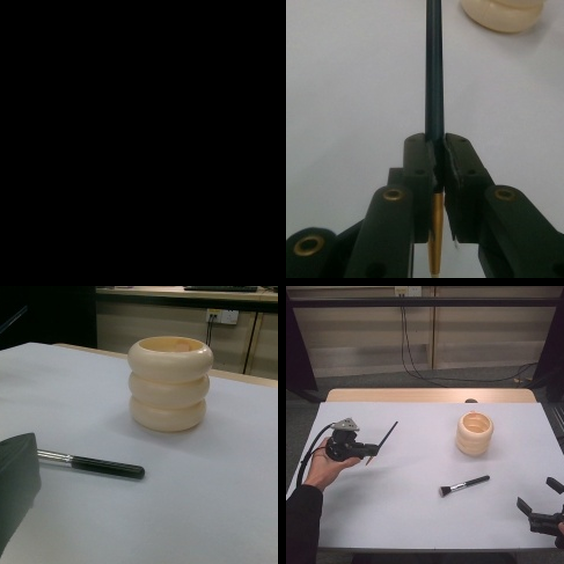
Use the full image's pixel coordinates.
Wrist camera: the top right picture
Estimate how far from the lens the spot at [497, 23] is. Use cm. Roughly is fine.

The depth is 29 centimetres.

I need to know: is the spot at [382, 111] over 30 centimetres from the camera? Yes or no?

no

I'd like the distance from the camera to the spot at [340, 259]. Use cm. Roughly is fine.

Roughly 6 centimetres from the viewpoint.

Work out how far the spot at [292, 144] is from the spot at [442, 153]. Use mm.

Roughly 134 millimetres in a straight line.

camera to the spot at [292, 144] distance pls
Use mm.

About 179 millimetres from the camera.

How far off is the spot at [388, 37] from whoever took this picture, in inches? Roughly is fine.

Maybe 10 inches.

